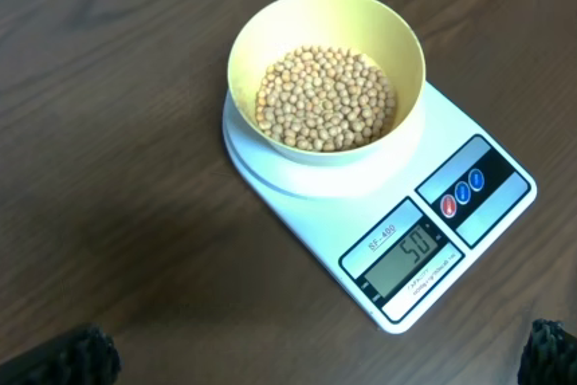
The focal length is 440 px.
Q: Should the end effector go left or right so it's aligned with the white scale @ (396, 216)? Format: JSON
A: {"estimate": "right"}
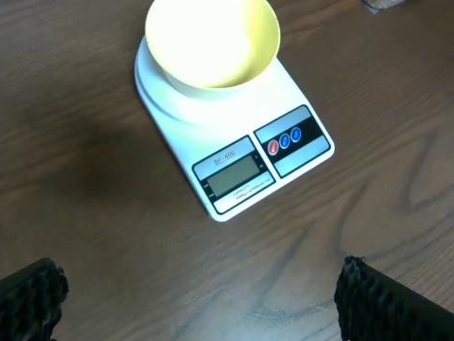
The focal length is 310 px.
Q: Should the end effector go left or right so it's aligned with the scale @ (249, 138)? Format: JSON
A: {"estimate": "right"}
